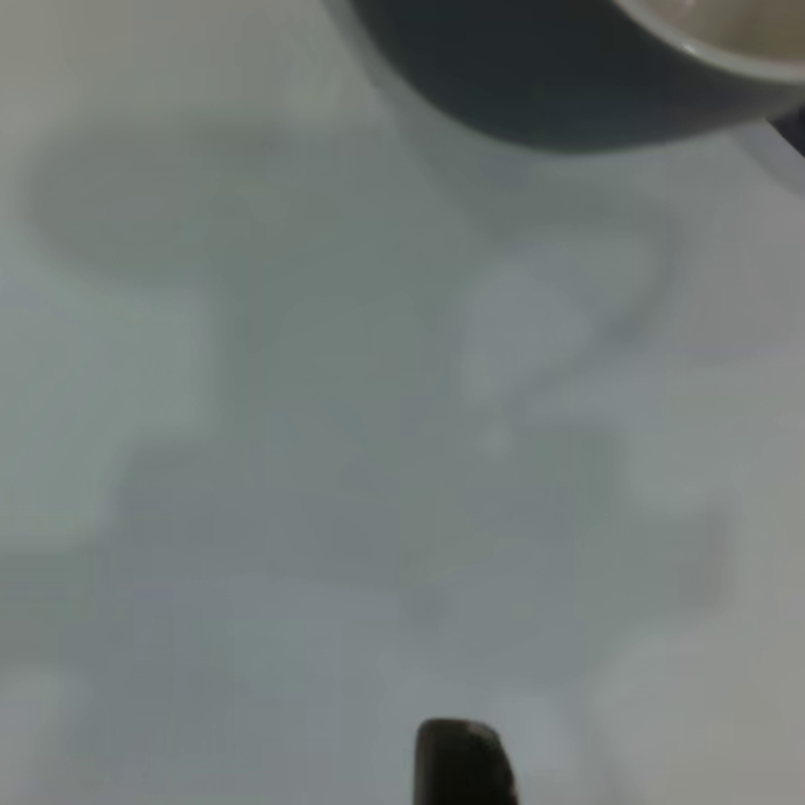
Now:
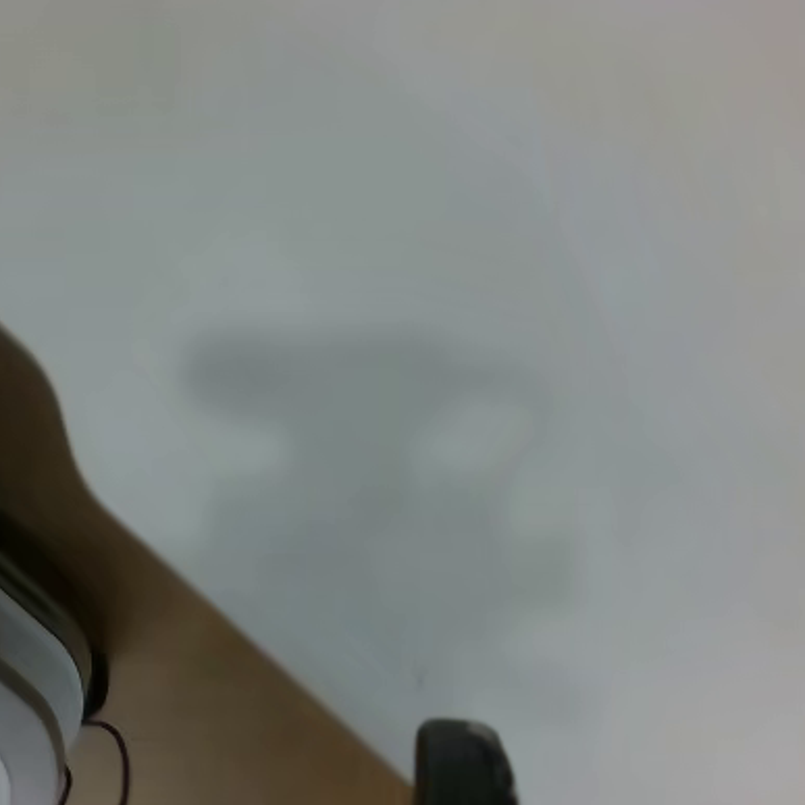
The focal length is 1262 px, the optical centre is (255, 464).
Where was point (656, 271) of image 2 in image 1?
[9, 259]
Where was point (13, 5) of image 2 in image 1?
out of view
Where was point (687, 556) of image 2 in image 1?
[10, 791]
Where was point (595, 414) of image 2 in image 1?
out of view
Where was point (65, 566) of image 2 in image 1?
out of view
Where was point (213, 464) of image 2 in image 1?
out of view
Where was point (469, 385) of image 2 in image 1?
out of view
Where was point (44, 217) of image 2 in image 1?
out of view
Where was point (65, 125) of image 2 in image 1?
out of view
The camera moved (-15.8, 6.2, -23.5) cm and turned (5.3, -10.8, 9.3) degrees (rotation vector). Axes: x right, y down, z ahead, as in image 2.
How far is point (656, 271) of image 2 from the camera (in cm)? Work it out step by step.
Match in image 1: (9, 259)
Lens distortion: small
With the camera's turn undone = (9, 259) rotated by (-5.3, 10.8, -9.3) degrees = (231, 402)
Shift in x = 231 - 656 = -425 px
Pixels from centre = 231 - 255 = -24 px
Depth = (focal length × move right - pixels from centre × move ahead) / shift = (1262 × (-15.8) - (-24) × (-23.5)) / (-425) = (-19939.6 - 564) / (-425) = -20503.6 / (-425) = 48.2 cm
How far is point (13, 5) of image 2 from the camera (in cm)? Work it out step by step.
Match in image 1: out of view, so can't triangulate
Depth ≈ 47.0 cm
